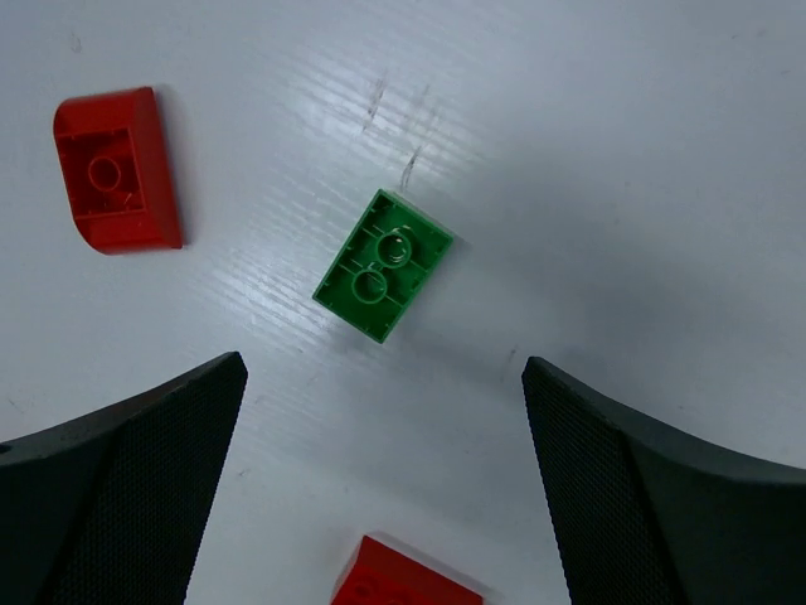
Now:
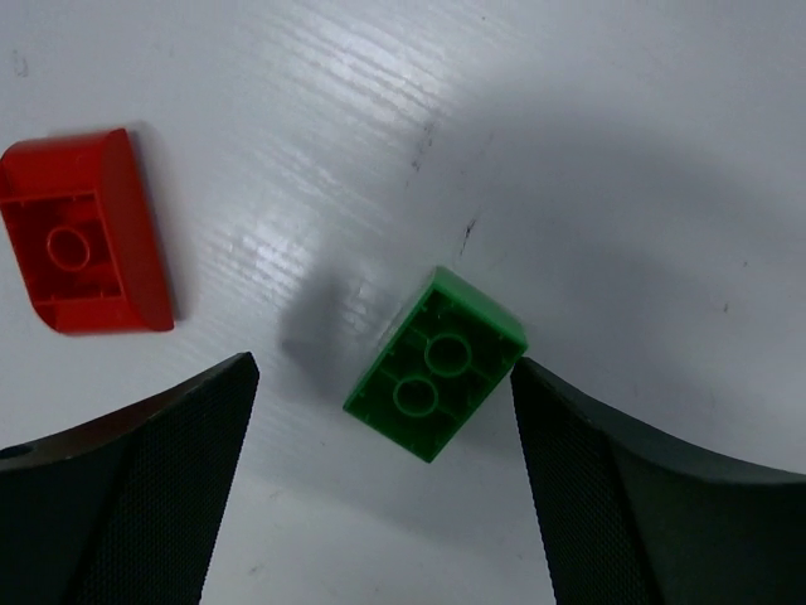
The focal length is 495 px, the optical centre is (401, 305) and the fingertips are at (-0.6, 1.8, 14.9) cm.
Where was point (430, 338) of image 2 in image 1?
[378, 237]
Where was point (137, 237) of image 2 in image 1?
[157, 169]
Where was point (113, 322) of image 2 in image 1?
[136, 232]
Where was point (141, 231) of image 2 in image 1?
[160, 165]
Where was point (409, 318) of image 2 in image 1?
[362, 219]
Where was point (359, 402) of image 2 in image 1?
[325, 291]
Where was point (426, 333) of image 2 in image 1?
[375, 232]
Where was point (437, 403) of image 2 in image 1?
[385, 289]
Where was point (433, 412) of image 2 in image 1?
[383, 298]
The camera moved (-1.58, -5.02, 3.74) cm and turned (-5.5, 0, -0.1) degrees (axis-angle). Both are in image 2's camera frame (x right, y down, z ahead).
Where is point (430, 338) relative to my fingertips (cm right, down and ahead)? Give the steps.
Match in image 1: (378, 237)
Lens distortion: small
With the camera's turn undone = (378, 237) rotated by (5.5, 0, 0.1) degrees = (378, 188)
Parallax in y = 188 − 338 = -150 px
Pixels from centre = 188 − 305 = -117 px
Depth = (focal length × move down − pixels from centre × move ahead) ÷ parallax = (495 × (-5.02) − (-117) × 3.74) ÷ (-150) = (-2484.9 − (-437.58)) ÷ (-150) = -2047.32 ÷ (-150) = 13.6 cm
Right of the camera = (x − centre x) × depth ÷ focal length = (430 − 401) × 13.6 ÷ 495 = 0.8 cm
Down from the camera = (y − centre y) × depth ÷ focal length = (338 − 305) × 13.6 ÷ 495 = 0.9 cm
From the fingertips = (right, down, depth) − fingertips = (0.8, 0.9, 13.6) − (-0.6, 1.8, 14.9) = (1.4, -0.9, -1.3) cm
Would closing now pinch that exact spot? maybe
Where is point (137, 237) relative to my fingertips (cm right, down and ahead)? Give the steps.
Match in image 1: (157, 169)
Lens distortion: small
With the camera's turn undone = (157, 169) rotated by (5.5, 0, 0.1) degrees = (149, 116)
Parallax in y = 116 − 237 = -121 px
Pixels from centre = 116 − 305 = -189 px
Depth = (focal length × move down − pixels from centre × move ahead) ÷ parallax = (495 × (-5.02) − (-189) × 3.74) ÷ (-121) = (-2484.9 − (-706.86)) ÷ (-121) = -1778.04 ÷ (-121) = 14.7 cm
Right of the camera = (x − centre x) × depth ÷ focal length = (137 − 401) × 14.7 ÷ 495 = -7.8 cm
Down from the camera = (y − centre y) × depth ÷ focal length = (237 − 305) × 14.7 ÷ 495 = -2.0 cm
From the fingertips = (right, down, depth) − fingertips = (-7.8, -2.0, 14.7) − (-0.6, 1.8, 14.9) = (-7.2, -3.8, -0.2) cm
Would closing now pinch that exact spot? no
